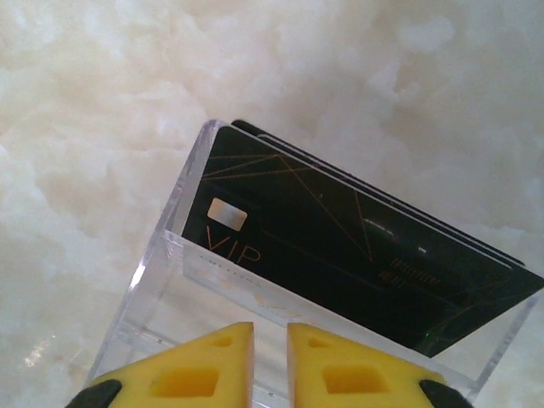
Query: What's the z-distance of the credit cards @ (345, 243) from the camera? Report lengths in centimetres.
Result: 10.4
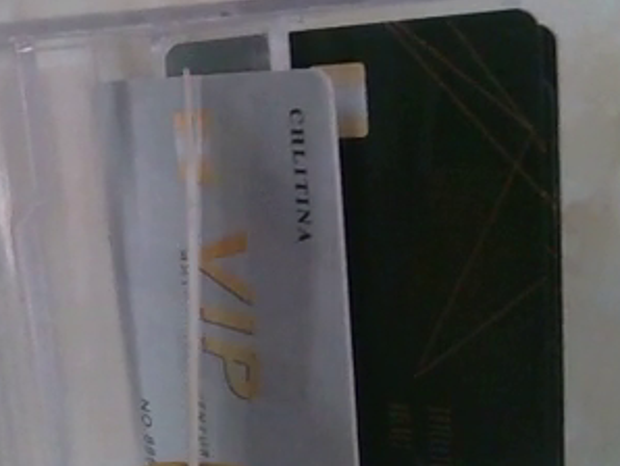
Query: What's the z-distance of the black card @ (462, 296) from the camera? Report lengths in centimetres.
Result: 12.4
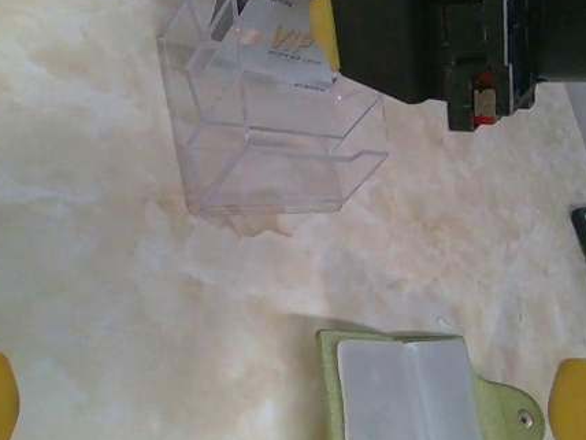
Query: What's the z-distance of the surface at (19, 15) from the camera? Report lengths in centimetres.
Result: 21.7
